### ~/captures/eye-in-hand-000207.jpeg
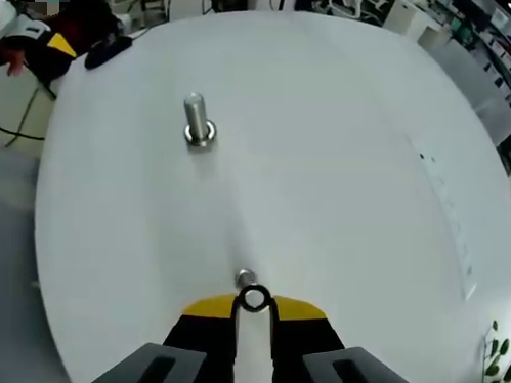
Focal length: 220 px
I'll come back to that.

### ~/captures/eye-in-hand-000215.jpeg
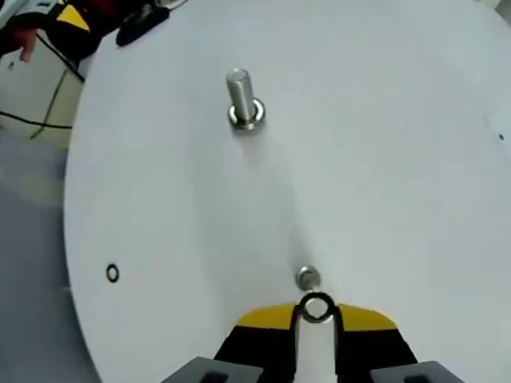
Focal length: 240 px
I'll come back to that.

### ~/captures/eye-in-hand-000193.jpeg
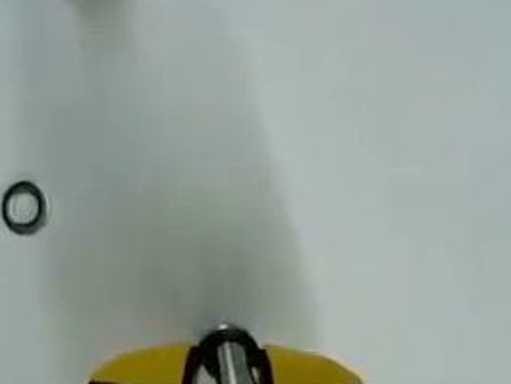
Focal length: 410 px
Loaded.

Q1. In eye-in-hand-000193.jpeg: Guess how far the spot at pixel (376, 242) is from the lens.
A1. 142 mm

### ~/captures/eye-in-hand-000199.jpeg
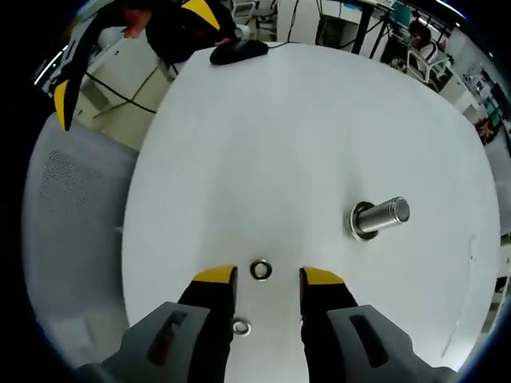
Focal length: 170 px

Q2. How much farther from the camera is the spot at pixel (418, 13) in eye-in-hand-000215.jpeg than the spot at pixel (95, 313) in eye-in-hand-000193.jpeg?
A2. 175 mm

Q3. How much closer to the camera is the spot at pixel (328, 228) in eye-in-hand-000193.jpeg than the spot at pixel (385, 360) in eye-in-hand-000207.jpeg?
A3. 22 mm

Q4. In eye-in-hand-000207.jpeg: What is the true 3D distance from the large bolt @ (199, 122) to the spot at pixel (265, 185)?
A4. 93 mm

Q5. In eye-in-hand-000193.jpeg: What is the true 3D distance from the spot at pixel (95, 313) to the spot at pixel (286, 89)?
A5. 103 mm

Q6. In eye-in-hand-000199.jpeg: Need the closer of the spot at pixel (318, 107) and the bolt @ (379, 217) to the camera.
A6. the bolt @ (379, 217)

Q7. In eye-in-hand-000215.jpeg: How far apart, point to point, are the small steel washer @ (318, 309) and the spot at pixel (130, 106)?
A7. 307 mm

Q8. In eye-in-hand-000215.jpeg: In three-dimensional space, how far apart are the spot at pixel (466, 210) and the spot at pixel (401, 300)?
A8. 121 mm

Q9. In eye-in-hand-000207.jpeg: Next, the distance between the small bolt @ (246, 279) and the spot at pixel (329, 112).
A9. 243 mm

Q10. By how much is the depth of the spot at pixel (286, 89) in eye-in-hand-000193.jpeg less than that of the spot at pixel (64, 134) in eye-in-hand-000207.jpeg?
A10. 84 mm

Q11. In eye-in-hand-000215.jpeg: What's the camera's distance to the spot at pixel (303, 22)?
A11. 295 mm

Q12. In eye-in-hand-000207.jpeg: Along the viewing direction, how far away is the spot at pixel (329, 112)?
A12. 281 mm

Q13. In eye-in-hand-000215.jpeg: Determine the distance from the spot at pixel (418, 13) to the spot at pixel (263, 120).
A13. 412 mm

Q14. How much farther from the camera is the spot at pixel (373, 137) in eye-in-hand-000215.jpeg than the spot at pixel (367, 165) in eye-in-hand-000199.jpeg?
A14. 55 mm

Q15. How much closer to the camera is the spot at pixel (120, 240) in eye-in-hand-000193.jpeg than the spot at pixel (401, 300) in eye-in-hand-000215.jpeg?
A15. 35 mm

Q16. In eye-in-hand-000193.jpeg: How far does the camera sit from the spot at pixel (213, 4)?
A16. 147 mm

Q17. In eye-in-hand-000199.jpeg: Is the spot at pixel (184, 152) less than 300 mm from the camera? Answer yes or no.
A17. yes

